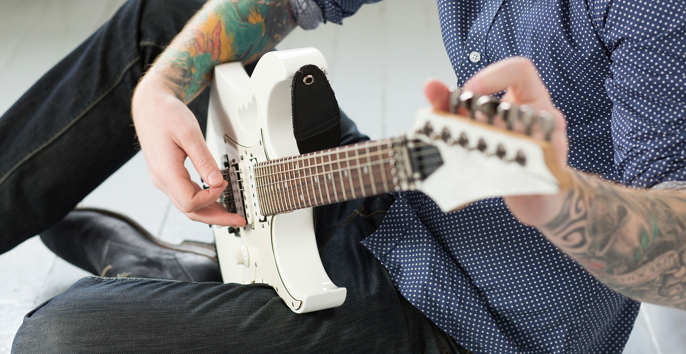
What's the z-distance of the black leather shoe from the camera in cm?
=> ~108.0 centimetres
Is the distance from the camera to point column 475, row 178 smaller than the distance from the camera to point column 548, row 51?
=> yes
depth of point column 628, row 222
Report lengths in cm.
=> ~60.3 centimetres
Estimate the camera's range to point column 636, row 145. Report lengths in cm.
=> ~67.9 centimetres
